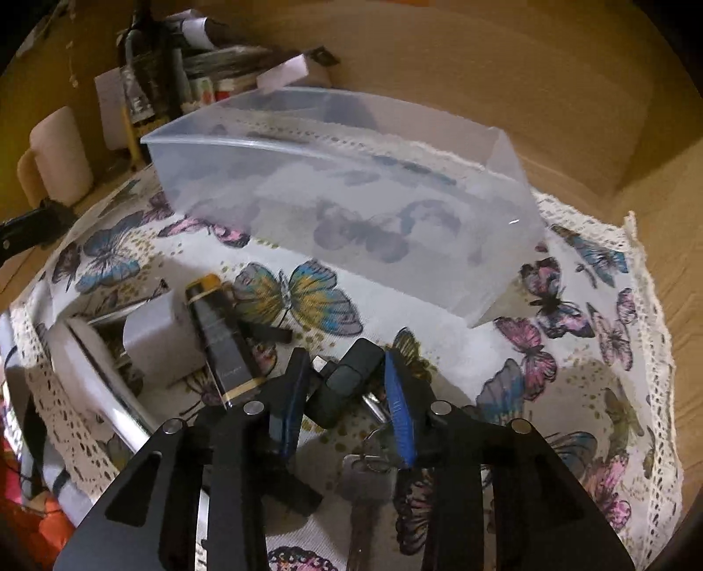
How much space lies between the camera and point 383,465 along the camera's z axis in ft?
0.326

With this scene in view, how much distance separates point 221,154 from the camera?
5.06 inches

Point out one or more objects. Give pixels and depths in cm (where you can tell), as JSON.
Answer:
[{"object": "white charger", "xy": [158, 338], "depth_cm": 9.4}, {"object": "white case", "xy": [84, 365]}, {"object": "black-and-gold lighter", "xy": [220, 338], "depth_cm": 12.3}, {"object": "black USB stick", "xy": [347, 378], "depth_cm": 10.9}]

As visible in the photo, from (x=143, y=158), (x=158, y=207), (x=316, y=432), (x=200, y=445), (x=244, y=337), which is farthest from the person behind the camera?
(x=143, y=158)

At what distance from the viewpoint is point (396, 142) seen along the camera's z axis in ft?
0.879

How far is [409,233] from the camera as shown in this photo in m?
0.122

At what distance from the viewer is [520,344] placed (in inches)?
5.42

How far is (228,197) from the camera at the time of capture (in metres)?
0.156

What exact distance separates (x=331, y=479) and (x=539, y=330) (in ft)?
0.502

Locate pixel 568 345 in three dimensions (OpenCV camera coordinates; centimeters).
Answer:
(15.4, 3.6, 13.7)

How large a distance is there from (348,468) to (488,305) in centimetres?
10.6

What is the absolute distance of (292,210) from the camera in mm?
143

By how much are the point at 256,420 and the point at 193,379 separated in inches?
2.64

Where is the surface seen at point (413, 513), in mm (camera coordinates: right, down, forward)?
(29, 95, 85)

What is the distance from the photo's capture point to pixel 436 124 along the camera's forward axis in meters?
0.210

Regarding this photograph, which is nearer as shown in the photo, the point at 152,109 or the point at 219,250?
the point at 219,250

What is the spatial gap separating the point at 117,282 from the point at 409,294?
20.5 centimetres

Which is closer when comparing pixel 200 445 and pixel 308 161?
pixel 200 445
